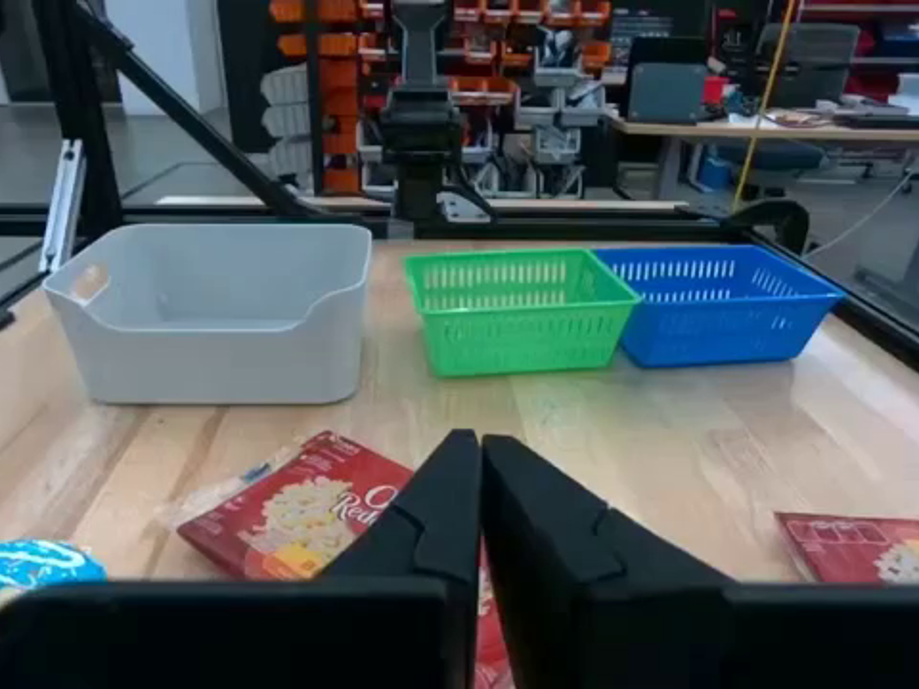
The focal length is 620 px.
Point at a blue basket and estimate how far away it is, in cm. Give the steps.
Location: (734, 307)
Edges: (636, 308), (833, 303)
Apparent size = √((833 − 636)² + (308 − 303)²) = 197 px
Physical size ≈ 14.1 cm
Distance from the camera = focal length × physical size ÷ apparent size = 620 × 14.1 ÷ 197 = 44.4 cm
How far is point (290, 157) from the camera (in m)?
2.898
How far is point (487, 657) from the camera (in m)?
0.224
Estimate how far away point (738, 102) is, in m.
2.355
